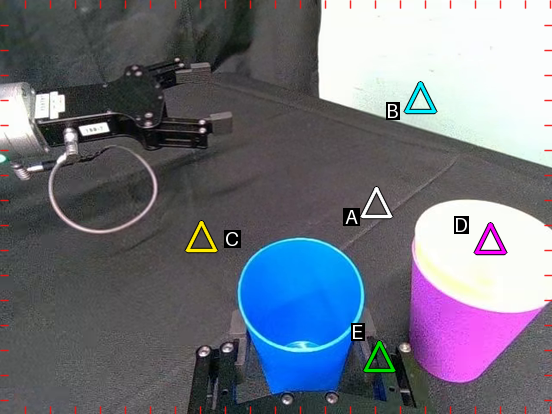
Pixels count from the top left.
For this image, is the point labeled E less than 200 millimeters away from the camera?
Yep
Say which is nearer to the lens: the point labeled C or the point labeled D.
It's the point labeled D.
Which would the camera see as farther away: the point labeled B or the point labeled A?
the point labeled B
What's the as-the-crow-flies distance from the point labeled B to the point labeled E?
Around 708 millimeters, point to point.
